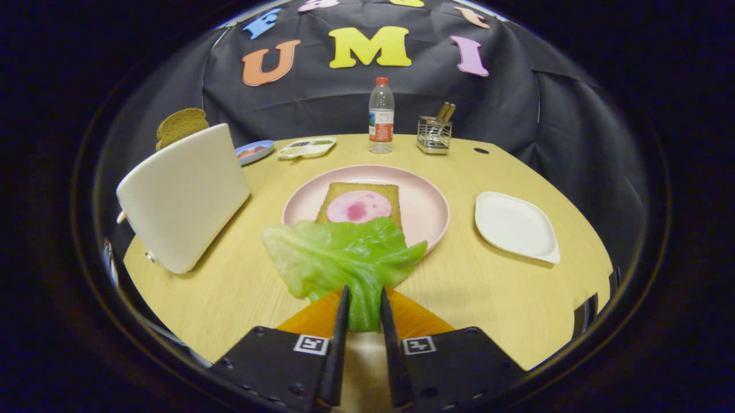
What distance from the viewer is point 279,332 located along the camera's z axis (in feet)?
0.199

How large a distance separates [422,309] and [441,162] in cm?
38.8

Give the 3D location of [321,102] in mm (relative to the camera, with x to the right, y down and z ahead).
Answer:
(-212, -518, 622)

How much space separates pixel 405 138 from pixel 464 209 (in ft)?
1.410

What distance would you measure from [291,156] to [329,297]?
0.401 metres

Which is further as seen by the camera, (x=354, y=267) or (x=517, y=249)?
(x=517, y=249)

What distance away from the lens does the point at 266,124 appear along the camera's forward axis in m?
0.640

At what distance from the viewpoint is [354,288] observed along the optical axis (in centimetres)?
13.4

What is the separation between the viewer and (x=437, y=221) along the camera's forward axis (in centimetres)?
21.0

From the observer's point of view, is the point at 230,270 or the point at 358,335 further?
the point at 230,270

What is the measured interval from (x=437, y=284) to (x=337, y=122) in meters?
0.766

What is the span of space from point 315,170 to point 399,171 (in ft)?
0.610

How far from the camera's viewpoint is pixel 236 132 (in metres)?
0.624

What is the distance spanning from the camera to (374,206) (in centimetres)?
23.1

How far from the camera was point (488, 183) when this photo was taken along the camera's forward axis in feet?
1.055

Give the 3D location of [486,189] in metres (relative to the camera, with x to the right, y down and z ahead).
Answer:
(0.218, -0.047, 0.304)

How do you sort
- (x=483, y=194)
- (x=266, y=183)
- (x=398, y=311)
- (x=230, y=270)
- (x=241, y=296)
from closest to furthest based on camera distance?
(x=398, y=311) < (x=241, y=296) < (x=230, y=270) < (x=483, y=194) < (x=266, y=183)

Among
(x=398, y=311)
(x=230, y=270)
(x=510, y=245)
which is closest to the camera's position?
(x=398, y=311)

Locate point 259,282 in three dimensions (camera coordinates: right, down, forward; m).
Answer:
(-0.117, 0.086, 0.150)

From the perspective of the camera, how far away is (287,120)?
0.650 meters

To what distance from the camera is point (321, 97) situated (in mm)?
607

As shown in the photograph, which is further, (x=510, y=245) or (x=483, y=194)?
(x=483, y=194)

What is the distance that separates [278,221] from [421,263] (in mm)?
194
